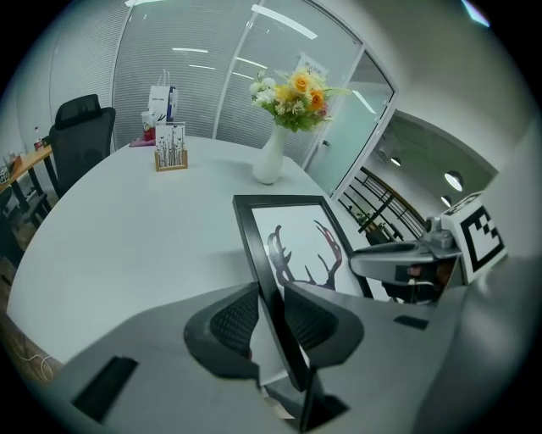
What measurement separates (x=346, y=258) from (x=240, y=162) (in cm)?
51.9

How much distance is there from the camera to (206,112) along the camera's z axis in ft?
2.80

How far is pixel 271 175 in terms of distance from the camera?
1.391 ft

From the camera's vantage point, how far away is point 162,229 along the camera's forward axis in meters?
0.19

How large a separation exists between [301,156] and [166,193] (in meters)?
1.45

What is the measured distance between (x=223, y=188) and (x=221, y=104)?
41.90 inches

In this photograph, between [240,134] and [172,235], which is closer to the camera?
[172,235]

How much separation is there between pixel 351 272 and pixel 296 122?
36.6 centimetres

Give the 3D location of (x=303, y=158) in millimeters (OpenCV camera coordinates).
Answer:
(402, -689, 1419)

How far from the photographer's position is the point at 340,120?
5.625 ft

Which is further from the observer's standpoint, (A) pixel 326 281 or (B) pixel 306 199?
(B) pixel 306 199

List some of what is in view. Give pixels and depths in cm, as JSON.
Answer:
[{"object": "vase", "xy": [271, 157], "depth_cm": 39.0}]

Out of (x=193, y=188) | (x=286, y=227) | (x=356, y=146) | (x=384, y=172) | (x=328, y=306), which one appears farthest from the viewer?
(x=384, y=172)

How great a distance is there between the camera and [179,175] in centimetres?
31.9

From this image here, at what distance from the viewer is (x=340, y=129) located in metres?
1.74

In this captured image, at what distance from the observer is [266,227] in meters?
0.14

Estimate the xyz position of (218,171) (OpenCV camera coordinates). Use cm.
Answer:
(-17.5, -15.2, 40.1)

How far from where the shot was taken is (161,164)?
0.30 metres
